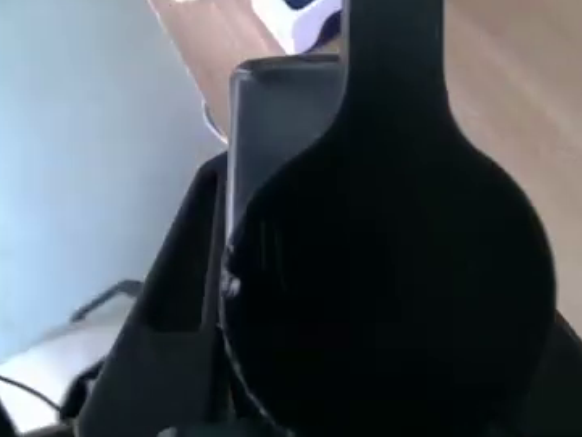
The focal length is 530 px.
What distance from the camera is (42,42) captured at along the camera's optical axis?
5.726 ft

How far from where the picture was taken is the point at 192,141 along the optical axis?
57.68 inches

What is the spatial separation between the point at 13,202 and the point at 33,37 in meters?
0.652

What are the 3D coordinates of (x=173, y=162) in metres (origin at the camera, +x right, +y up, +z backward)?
(-0.325, 0.158, -1.447)

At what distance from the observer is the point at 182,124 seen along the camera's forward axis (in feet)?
4.920

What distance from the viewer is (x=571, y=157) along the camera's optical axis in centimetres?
44.6

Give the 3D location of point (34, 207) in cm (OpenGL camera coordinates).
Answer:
(-72.5, 3.3, -146.5)

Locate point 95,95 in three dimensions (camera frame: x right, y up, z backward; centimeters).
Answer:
(-60.8, 38.4, -160.9)

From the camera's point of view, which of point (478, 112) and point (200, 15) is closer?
point (478, 112)

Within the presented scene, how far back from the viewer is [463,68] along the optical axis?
0.504 metres

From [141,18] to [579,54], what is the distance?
1.549m

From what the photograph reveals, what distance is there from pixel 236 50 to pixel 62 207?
106.2 centimetres

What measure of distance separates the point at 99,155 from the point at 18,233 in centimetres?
30.8

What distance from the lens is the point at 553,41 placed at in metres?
0.496

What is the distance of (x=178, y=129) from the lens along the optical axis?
4.901ft

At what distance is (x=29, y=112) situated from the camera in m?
1.620

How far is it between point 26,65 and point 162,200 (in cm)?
78.0

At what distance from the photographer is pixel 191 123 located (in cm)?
149.8

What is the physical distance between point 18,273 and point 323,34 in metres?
1.196
